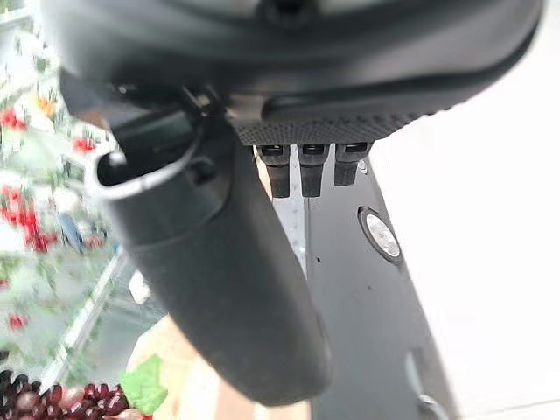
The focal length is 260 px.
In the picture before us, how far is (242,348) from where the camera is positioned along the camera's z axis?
0.071m

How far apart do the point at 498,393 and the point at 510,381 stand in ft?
0.098

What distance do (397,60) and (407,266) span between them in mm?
774

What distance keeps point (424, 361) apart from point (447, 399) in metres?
0.075

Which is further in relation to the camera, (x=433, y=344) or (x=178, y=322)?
(x=433, y=344)

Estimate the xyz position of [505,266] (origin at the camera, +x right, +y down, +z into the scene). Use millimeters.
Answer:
(477, 104, 546)

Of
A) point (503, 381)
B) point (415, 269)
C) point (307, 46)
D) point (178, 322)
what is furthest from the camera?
point (415, 269)

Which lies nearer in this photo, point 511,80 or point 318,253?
point 318,253

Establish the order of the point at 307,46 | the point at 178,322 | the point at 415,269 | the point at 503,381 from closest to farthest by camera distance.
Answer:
the point at 307,46, the point at 178,322, the point at 503,381, the point at 415,269

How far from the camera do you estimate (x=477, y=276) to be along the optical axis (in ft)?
1.903

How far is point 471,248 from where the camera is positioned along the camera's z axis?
61.8cm

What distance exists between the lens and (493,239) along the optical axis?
0.590 meters

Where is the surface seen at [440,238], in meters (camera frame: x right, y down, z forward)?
(0.428, 0.056, 0.691)

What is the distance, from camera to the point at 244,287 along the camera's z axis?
0.062 m

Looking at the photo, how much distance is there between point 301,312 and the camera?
79 millimetres

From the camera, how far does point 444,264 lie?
2.132 ft

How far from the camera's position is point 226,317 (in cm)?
6.5

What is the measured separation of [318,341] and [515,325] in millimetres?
609

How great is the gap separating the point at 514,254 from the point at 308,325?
66.9cm

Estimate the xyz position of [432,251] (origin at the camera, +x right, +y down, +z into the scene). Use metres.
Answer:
(0.408, 0.091, 0.691)

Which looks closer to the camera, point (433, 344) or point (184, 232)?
point (184, 232)

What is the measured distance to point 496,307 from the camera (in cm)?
52.4

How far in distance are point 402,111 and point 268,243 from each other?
0.043m
